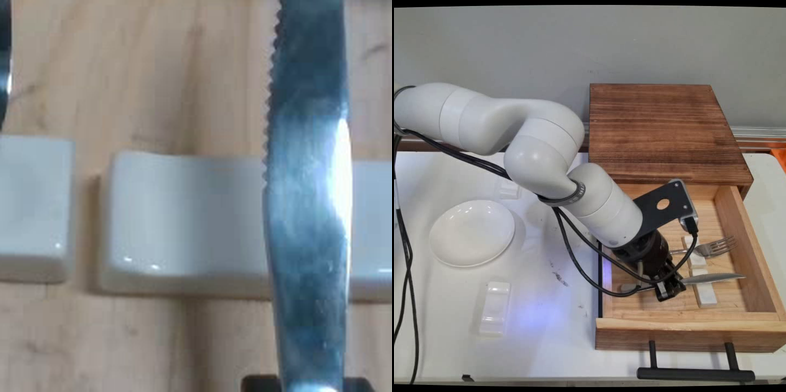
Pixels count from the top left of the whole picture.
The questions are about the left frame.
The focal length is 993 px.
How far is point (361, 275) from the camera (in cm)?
23.2
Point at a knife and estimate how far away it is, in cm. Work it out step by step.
Position in the image: (308, 191)
Edge pixels: (266, 180), (351, 180)
Span in pixels = 351 - 266 = 85 px
True span ≈ 1.5 cm
Distance from the camera = focal length × true span / span in pixels = 993 × 1.5 / 85 = 17.5 cm
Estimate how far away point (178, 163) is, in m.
0.24
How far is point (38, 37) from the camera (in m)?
0.27
